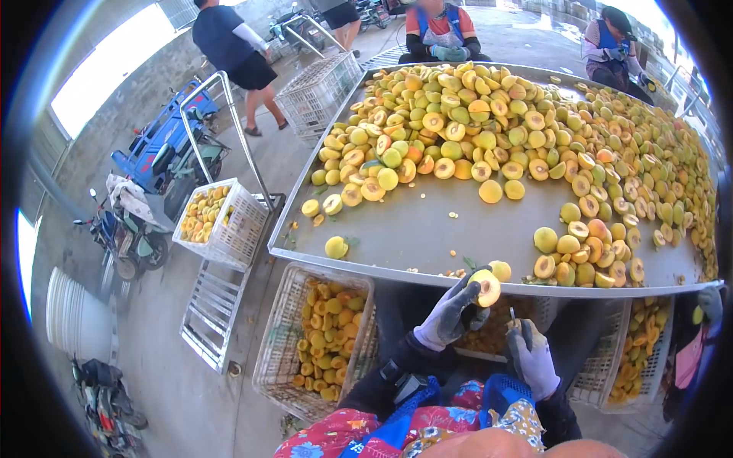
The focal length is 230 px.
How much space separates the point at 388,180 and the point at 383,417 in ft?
1.883

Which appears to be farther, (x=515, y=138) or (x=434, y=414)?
(x=515, y=138)

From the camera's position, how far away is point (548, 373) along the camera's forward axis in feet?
0.773

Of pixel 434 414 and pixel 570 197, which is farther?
pixel 570 197

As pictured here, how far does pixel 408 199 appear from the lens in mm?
652

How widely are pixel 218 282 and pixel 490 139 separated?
4.807 ft

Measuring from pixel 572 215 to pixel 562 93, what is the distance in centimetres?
73.5

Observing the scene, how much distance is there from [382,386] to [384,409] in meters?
0.043

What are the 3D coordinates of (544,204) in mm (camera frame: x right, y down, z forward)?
(461, -63, 520)

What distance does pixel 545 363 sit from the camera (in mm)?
243

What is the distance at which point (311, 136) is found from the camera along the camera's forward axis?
1.258 metres

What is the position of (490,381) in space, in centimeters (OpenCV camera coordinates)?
(23.6, 32.1, 36.4)

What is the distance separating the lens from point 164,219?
5.176ft

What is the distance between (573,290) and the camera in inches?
13.71

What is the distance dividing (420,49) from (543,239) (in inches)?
48.47

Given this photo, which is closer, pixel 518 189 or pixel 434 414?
pixel 434 414

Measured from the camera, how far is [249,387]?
0.864 meters

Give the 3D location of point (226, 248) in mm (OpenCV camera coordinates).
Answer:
(-658, 91, 866)

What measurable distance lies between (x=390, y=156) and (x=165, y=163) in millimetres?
2102

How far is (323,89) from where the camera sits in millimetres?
1000

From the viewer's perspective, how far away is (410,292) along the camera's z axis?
52.4cm
